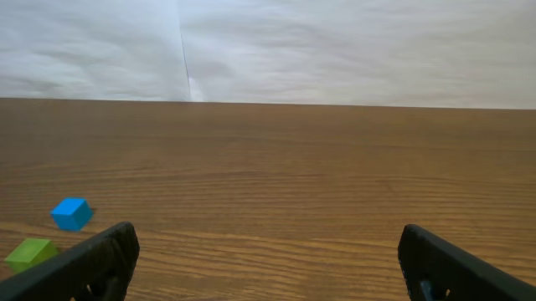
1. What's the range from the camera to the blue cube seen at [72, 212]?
311 millimetres
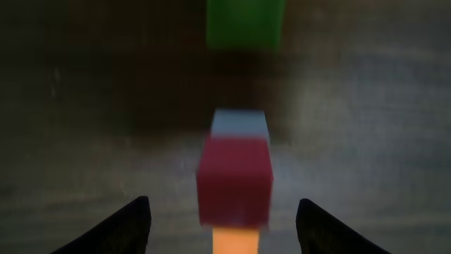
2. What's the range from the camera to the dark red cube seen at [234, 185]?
75 millimetres
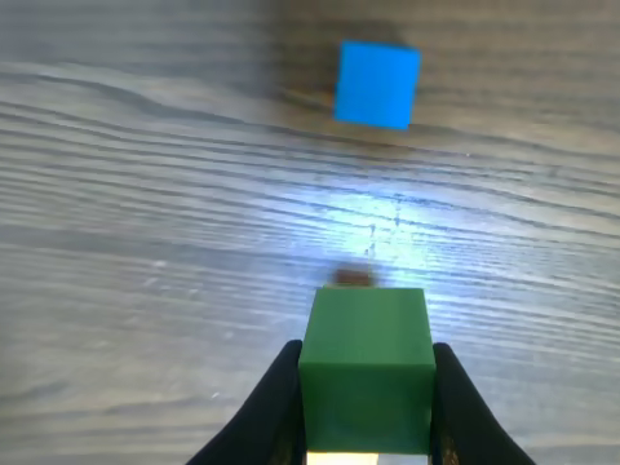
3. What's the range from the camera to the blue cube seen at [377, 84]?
144 millimetres
